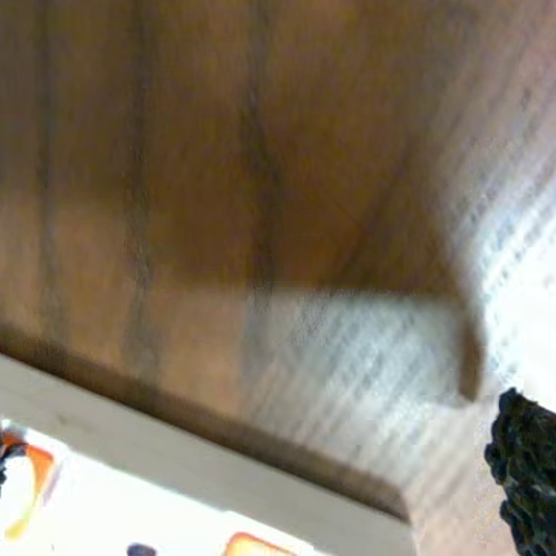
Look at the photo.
sideways alignment to the strip at pixel (x=119, y=479) (meters; use signs: + is right):
-0.02
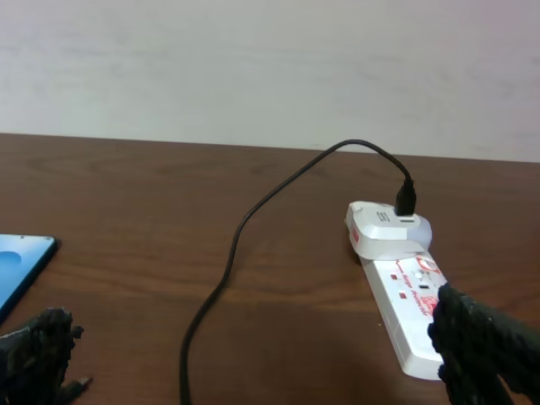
sideways alignment to the socket at pixel (x=405, y=304) (meters; count right as positive):
0.13
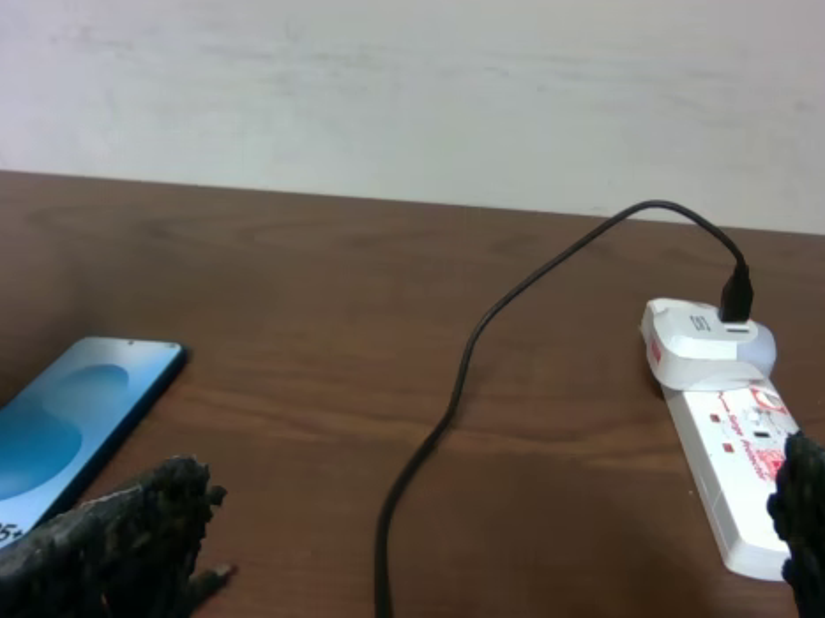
sideways alignment to the phone at pixel (x=39, y=444) (meters; use signs: + is right):
-0.22
